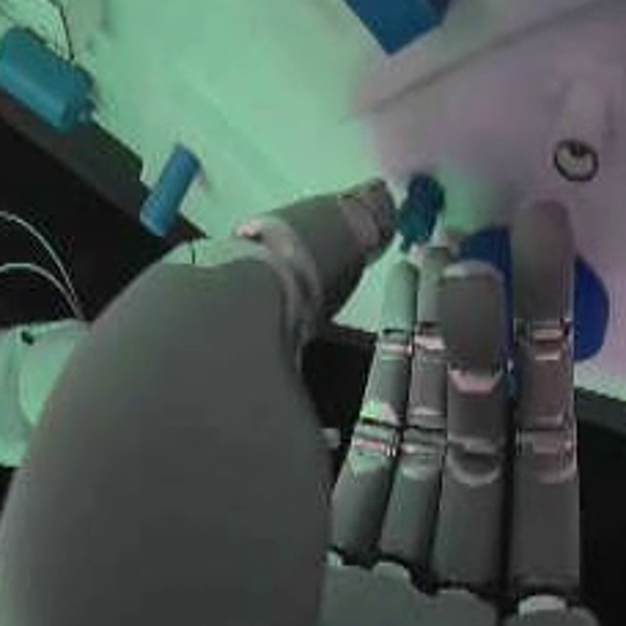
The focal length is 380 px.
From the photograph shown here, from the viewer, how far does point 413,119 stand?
0.096 metres

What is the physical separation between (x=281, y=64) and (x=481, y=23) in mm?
64

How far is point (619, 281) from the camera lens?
93 millimetres

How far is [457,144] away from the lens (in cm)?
9.4

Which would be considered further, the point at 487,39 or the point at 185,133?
the point at 185,133

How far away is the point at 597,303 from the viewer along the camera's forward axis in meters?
0.101

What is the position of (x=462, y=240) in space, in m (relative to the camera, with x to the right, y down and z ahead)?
(0.054, -0.021, 0.127)

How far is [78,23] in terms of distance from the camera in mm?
110

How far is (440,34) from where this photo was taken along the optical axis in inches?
2.57

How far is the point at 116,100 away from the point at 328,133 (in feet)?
0.490

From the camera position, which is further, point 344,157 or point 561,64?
point 344,157

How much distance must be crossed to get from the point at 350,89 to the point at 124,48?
110 mm

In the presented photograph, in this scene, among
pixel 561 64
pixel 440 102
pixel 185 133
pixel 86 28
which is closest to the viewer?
pixel 561 64

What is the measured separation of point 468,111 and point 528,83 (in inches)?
0.71

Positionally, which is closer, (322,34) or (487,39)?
(487,39)

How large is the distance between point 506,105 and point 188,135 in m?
0.152

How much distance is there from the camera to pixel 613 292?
0.098m

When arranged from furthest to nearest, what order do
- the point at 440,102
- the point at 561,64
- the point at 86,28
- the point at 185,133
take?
the point at 185,133 > the point at 86,28 > the point at 440,102 > the point at 561,64

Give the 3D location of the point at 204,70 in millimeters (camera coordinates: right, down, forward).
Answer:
(-40, -74, 125)

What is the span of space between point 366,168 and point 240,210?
0.117m

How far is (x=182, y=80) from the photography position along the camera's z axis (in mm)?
139

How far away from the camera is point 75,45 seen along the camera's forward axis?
120 millimetres

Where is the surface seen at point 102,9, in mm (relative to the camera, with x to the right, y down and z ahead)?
(-84, -101, 119)
